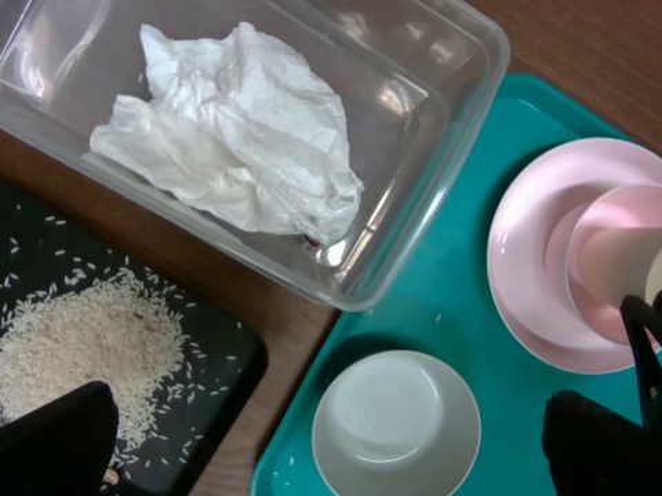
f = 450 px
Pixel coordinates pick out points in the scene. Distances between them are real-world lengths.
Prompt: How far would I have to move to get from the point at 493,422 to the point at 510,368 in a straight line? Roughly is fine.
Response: 2 in or so.

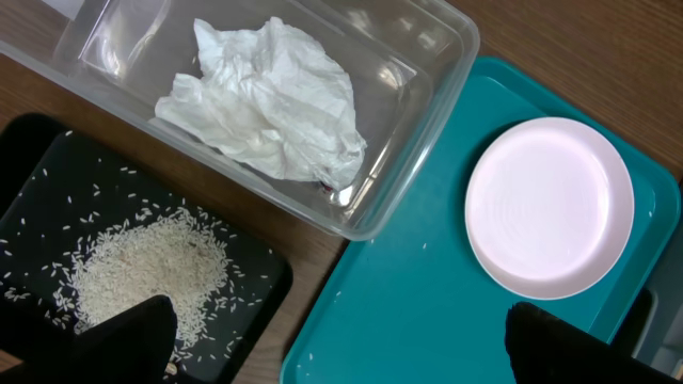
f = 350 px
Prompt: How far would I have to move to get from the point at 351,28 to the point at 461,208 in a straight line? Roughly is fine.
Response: 8 in or so.

